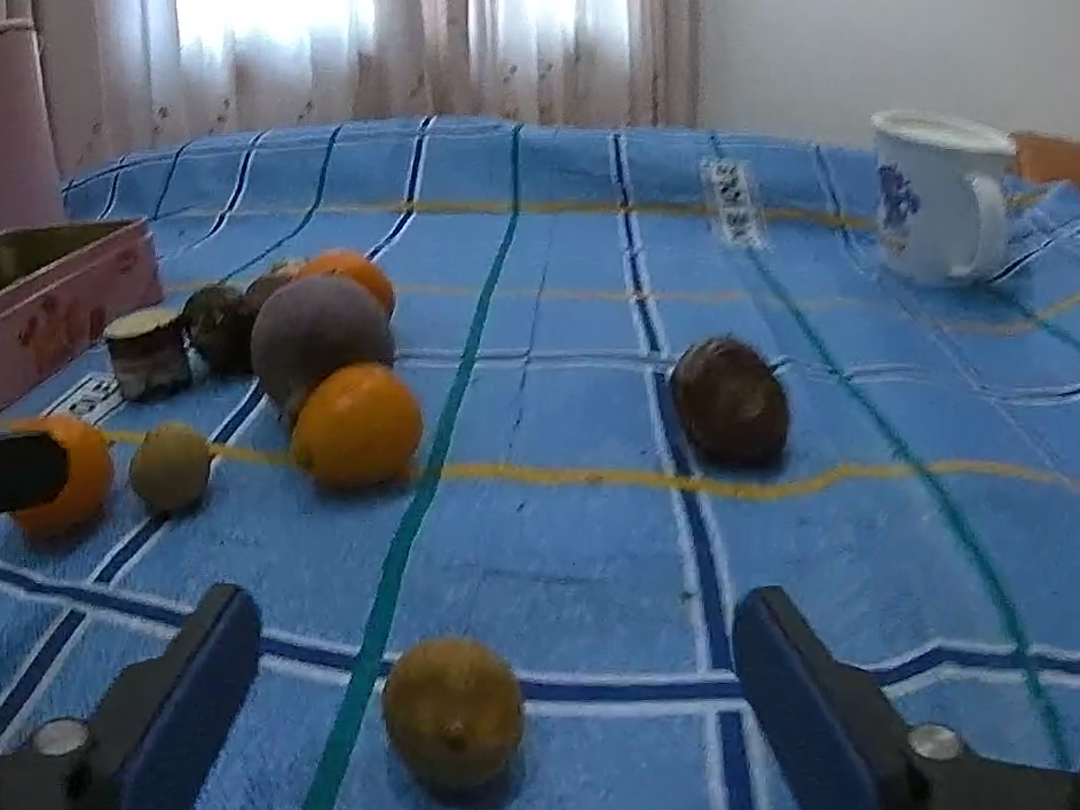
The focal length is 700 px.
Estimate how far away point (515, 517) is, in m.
0.189
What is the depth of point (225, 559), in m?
0.173
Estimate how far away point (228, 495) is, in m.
0.201
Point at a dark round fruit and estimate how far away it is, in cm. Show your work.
Position in the image: (728, 396)
Endpoints: (699, 342), (761, 465)
Span in the image = √((761 − 699)² + (465 − 342)²) = 138 px
Physical span ≈ 4.3 cm
Depth = focal length × physical span ÷ span in the image = 700 × 4.3 ÷ 138 = 21.8 cm
